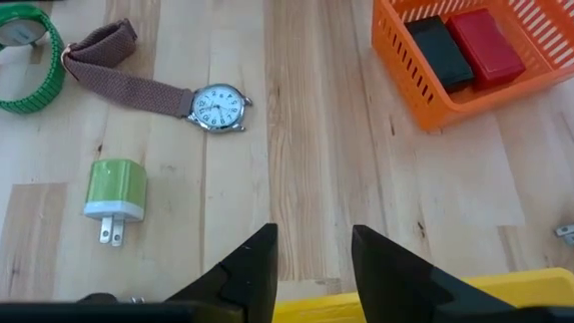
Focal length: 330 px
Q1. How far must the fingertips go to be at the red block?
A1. It measures 22.7 centimetres.

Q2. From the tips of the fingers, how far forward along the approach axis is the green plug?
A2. Approx. 8.3 centimetres.

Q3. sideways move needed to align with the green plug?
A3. Roughly 11.2 centimetres to the left for the green plug.

